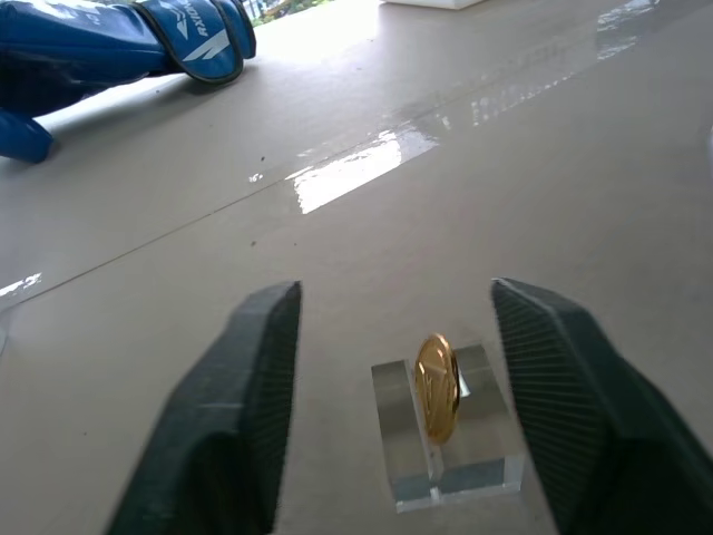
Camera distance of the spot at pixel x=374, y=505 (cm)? 9.1
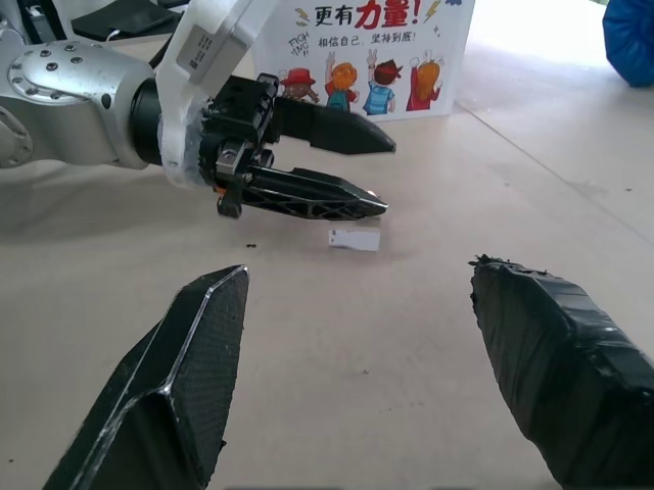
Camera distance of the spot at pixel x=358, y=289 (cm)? 21.0
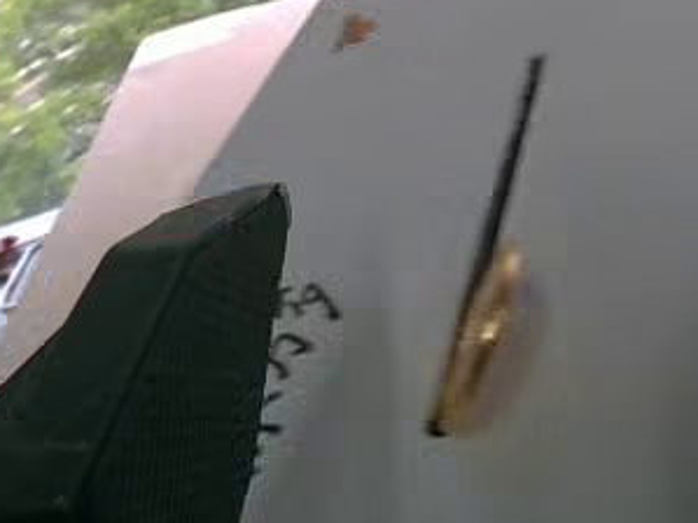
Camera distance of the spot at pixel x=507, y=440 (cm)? 10.6
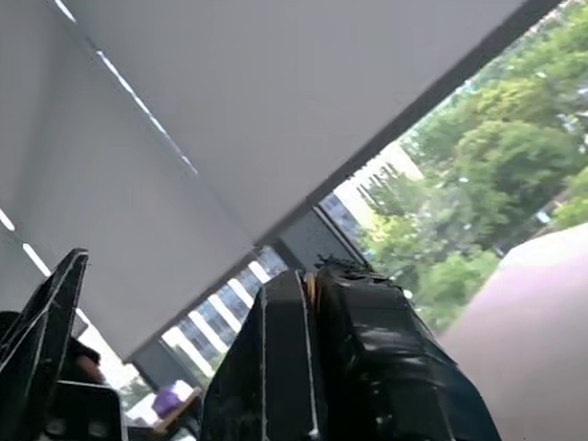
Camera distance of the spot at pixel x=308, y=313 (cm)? 7.7
